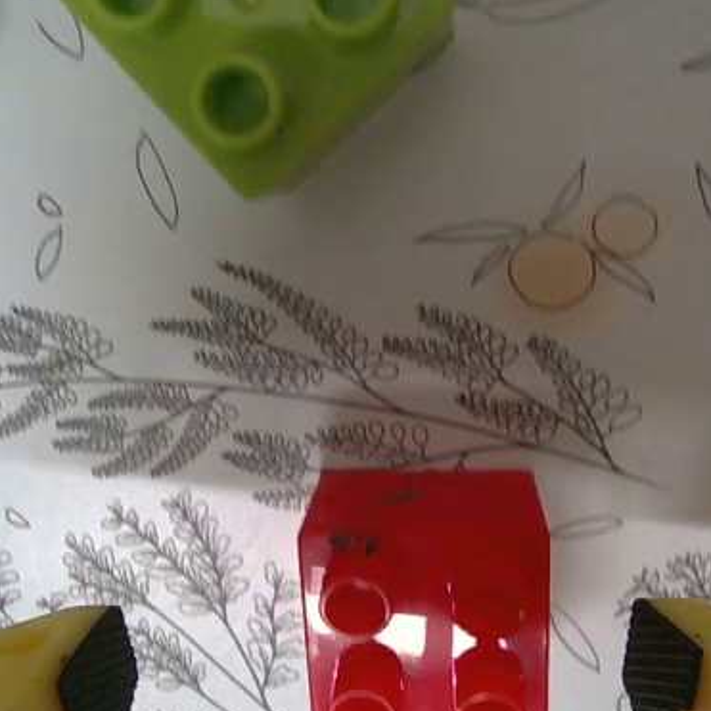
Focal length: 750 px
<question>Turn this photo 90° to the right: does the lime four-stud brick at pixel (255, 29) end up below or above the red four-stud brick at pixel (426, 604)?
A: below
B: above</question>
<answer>B</answer>
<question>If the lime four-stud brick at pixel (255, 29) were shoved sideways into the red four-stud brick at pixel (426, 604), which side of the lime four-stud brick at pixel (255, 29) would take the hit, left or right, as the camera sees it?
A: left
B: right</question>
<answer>B</answer>
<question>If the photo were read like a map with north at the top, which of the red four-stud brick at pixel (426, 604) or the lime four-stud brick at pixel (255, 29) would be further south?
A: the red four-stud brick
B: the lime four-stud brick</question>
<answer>A</answer>
